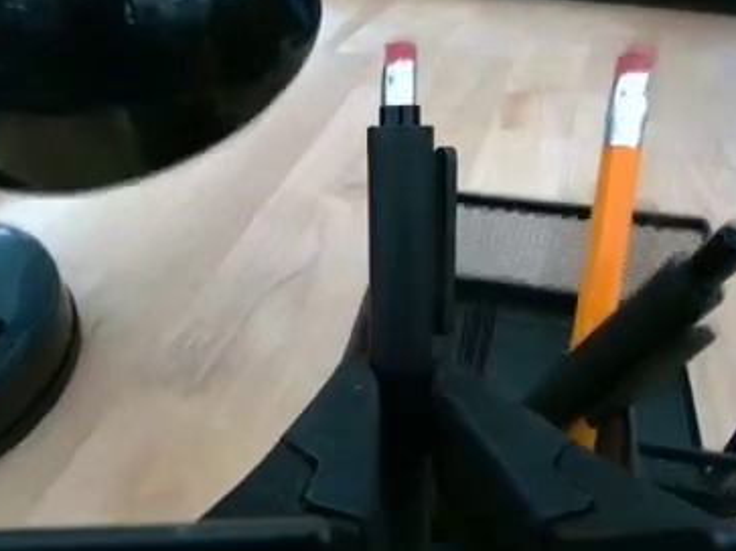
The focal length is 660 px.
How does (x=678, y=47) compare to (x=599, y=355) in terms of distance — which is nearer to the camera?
(x=599, y=355)

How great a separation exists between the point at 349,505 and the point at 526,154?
0.334 m

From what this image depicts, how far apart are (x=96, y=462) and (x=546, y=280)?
0.186 metres

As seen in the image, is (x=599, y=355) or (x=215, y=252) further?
(x=215, y=252)

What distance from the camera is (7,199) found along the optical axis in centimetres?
34.0

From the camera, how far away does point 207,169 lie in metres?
0.362

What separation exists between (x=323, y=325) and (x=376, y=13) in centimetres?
34.7

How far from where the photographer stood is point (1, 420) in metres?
0.222

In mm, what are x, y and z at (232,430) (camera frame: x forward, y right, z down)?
(234, -49, 56)

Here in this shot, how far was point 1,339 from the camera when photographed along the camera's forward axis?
22.9 cm

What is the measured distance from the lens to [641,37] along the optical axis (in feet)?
1.597

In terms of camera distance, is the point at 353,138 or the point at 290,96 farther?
the point at 290,96

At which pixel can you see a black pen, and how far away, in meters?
(657, 325), 0.109 meters

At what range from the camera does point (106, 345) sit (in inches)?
10.41

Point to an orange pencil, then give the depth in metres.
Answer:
(617, 199), 0.135 metres

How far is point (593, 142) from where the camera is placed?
14.91 inches

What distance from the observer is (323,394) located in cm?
9.1

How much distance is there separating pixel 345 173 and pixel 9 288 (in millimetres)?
179

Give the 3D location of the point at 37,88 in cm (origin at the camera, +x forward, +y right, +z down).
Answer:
(15.7, -8.1, -4.6)
